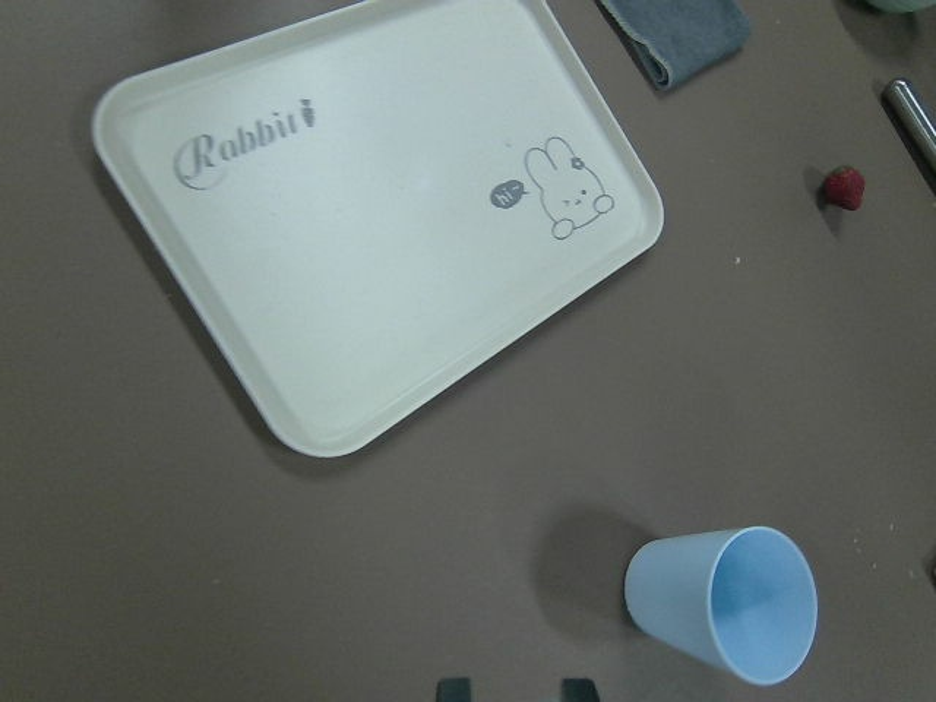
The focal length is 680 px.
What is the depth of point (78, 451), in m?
0.31
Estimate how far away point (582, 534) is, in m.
0.41
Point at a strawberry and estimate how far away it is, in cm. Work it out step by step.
Position in the image: (843, 186)
Opposite edges: (838, 204), (850, 167)
Apparent span = sqrt((850 - 838)^2 + (204 - 167)^2) = 39 px
Physical span: about 3.1 cm
Distance from the camera = focal length * physical span / apparent span = 680 * 3.1 / 39 = 54.1 cm
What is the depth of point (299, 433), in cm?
34.7
